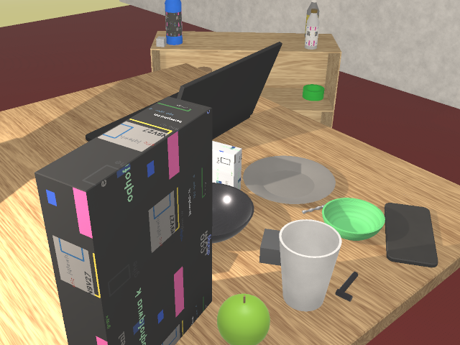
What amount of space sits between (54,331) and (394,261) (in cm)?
48.3

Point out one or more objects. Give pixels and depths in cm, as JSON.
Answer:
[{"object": "cup", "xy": [304, 269], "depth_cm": 66.4}, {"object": "plate", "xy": [289, 180], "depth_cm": 98.6}]

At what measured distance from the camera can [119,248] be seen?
0.497 metres

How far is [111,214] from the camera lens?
472 millimetres

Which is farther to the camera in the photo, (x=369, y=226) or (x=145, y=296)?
(x=369, y=226)

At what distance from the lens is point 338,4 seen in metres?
3.779

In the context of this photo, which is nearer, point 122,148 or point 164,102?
point 122,148

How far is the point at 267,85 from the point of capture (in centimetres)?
286.9

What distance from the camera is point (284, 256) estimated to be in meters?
0.675

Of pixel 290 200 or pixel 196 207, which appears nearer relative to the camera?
pixel 196 207

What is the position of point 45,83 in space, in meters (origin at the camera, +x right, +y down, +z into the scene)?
(-1.254, -0.608, 3.669)

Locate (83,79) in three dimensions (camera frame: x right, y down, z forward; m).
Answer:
(-1.013, -0.645, 3.738)

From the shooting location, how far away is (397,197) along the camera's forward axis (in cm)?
95.0

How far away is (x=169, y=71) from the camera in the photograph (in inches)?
57.64

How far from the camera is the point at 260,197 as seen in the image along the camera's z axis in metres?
0.942

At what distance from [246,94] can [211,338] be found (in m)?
0.583

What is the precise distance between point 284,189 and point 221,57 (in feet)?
6.361

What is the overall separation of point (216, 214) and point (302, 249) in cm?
20.0
